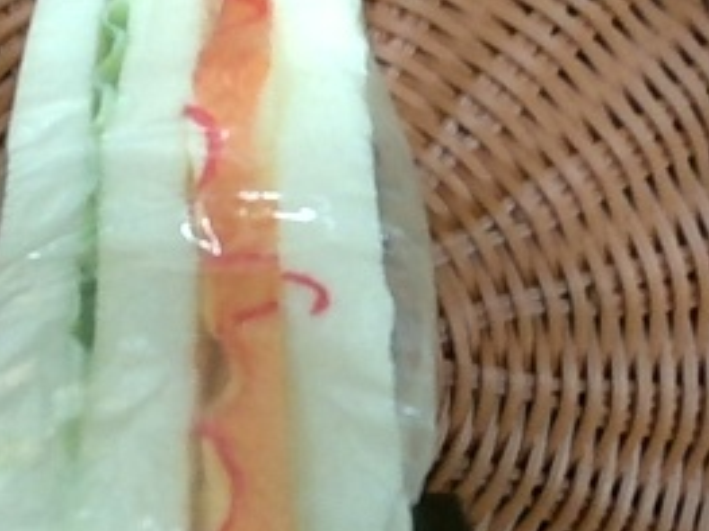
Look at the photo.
| the sandwich seen at 198,462 z distance from camera (mm) | 113 |
| point 618,381 depth estimate (mm) | 207 |
| point 621,238 ↔ the sandwich seen at 198,462 distance (mm) | 115 |
| point 421,106 camera depth (mm) | 196 |
